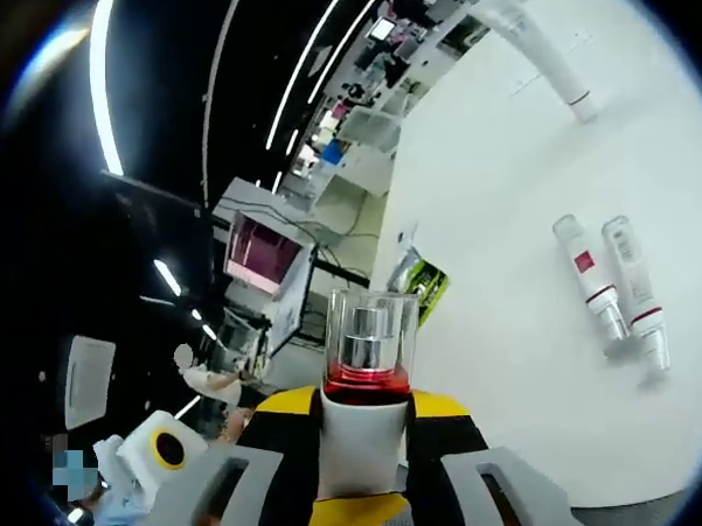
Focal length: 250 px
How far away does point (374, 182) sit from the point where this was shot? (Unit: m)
2.84
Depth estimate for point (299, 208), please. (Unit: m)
3.79
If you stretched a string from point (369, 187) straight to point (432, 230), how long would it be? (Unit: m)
2.68
